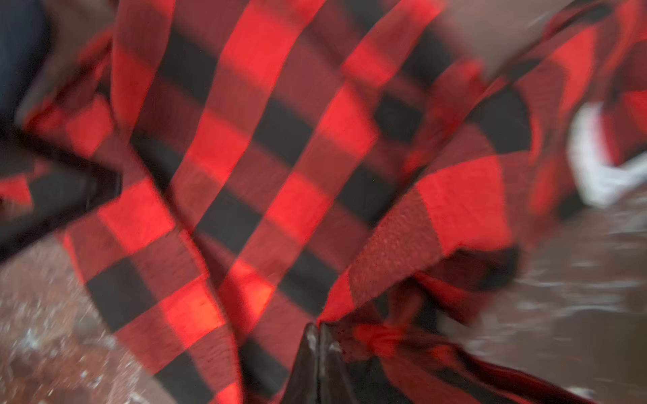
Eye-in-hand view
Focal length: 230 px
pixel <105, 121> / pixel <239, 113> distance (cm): 10
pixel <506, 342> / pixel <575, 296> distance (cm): 7
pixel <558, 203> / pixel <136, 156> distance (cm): 32
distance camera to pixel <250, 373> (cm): 17
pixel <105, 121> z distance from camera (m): 0.17
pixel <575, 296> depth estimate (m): 0.18
